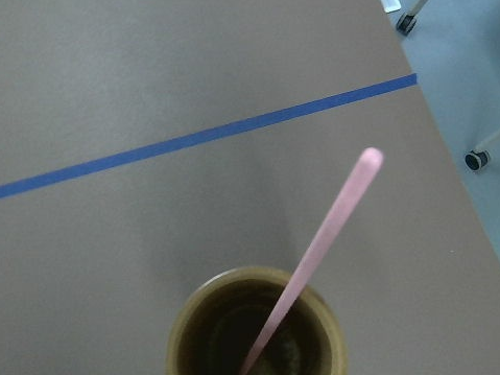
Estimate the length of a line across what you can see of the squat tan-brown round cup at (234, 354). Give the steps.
Actual size ≈ 8.1 cm
Edges: (167, 354), (344, 354)
Apparent size = 344 − 167 = 177 px
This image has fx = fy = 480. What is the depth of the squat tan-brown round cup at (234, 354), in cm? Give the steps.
Depth = focal length × actual size ÷ apparent size = 480 × 8.1 ÷ 177 = 22.0 cm
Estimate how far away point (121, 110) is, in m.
0.393
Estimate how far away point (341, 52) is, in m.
0.421
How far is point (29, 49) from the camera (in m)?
0.405
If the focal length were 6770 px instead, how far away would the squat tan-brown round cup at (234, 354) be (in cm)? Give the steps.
Depth = focal length × actual size ÷ apparent size = 6770 × 8.1 ÷ 177 = 309.8 cm
